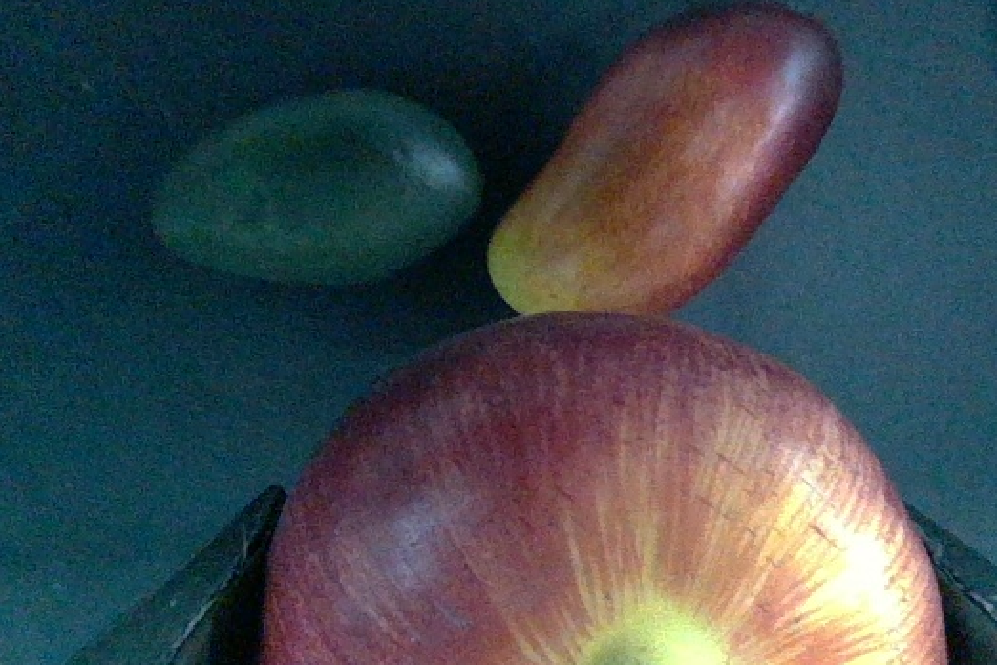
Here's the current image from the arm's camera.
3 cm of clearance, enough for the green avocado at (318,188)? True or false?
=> False
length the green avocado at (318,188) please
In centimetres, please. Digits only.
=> 9.7
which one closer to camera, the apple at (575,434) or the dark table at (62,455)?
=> apple
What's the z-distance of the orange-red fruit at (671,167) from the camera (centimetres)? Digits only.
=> 20.7
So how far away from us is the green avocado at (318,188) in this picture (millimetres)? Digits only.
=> 214
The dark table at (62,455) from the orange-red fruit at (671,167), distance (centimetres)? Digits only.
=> 21.1
